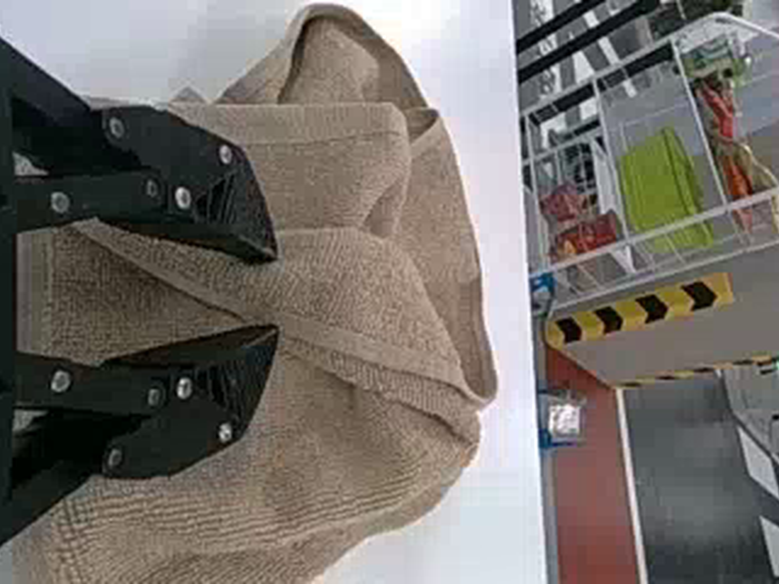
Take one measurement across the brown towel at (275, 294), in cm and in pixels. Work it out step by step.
True size ≈ 23.8 cm
Opposite edges: (27, 294), (480, 294)
Size in the image = 480 - 27 = 453 px
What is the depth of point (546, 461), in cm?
212.4
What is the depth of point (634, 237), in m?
1.59
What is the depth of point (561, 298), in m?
1.85
